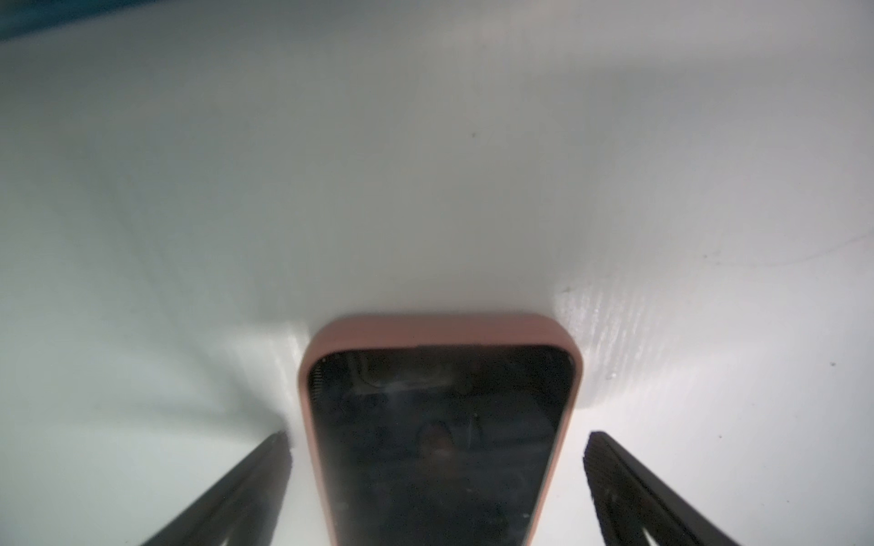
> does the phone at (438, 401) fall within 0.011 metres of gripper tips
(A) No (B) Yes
(A)
